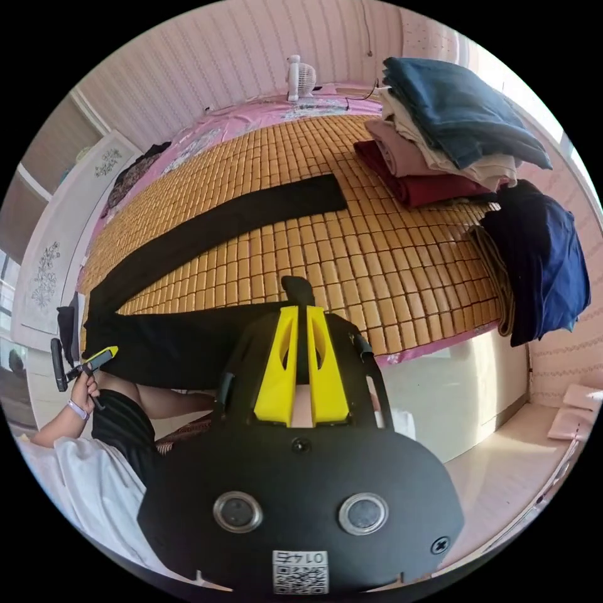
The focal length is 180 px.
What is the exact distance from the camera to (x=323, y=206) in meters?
0.308

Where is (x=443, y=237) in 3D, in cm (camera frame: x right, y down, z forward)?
(26.5, -13.0, 25.5)

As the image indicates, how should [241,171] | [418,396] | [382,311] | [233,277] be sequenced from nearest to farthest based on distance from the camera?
[382,311], [233,277], [241,171], [418,396]

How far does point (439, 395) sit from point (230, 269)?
967 millimetres

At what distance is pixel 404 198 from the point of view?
0.260 metres

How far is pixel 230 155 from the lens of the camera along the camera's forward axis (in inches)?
17.28

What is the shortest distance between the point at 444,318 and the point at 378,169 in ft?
1.124

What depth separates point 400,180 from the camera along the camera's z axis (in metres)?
0.248

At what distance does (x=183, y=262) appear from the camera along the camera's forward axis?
337 millimetres

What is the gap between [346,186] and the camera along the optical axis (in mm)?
317

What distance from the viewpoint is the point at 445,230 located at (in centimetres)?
25.8

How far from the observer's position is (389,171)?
272 mm

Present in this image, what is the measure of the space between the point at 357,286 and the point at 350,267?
0.034 metres

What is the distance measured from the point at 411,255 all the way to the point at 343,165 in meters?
0.278

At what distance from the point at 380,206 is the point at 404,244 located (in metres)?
0.095

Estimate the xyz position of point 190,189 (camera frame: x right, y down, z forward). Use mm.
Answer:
(-367, -381, 429)

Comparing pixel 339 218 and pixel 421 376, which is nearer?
pixel 339 218

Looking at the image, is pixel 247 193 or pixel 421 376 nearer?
pixel 247 193

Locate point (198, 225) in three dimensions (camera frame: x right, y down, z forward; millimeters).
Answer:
(-253, -196, 355)

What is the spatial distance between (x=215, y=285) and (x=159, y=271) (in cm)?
20.1

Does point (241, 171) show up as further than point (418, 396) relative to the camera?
No

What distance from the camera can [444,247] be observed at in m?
0.252

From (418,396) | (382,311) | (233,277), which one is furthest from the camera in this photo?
(418,396)
